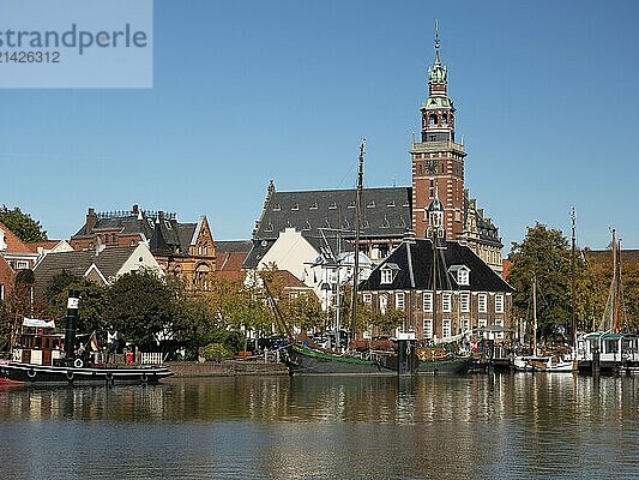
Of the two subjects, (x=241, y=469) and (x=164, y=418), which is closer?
(x=241, y=469)

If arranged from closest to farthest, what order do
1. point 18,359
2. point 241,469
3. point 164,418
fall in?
point 241,469
point 164,418
point 18,359

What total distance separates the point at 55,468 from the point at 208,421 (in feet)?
51.0

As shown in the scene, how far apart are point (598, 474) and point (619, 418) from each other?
20185 millimetres

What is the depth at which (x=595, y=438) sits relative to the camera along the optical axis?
160 feet

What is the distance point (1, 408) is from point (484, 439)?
77.7 ft

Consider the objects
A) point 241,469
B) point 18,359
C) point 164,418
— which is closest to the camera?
point 241,469

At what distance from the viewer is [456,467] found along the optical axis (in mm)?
39993

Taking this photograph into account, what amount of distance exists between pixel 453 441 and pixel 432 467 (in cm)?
763

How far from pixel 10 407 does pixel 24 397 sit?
6.73m

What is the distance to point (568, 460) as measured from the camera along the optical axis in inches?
1648

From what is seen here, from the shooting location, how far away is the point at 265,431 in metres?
50.8

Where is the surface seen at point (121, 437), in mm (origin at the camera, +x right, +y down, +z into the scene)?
(-7276, 7255, 48416)

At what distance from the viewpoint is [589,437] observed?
161 ft

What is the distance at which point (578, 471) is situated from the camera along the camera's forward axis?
39302 millimetres

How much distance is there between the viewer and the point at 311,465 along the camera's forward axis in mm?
40410

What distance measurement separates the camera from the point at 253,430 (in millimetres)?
51277

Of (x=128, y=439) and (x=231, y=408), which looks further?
(x=231, y=408)

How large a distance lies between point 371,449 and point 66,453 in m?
10.1

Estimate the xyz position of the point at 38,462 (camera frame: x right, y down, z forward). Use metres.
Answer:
(-8.72, 6.91, 40.93)

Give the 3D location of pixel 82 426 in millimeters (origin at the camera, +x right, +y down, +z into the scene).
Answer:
(-9437, 7413, 52343)

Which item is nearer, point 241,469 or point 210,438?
point 241,469

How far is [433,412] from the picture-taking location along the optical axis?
60.8 metres
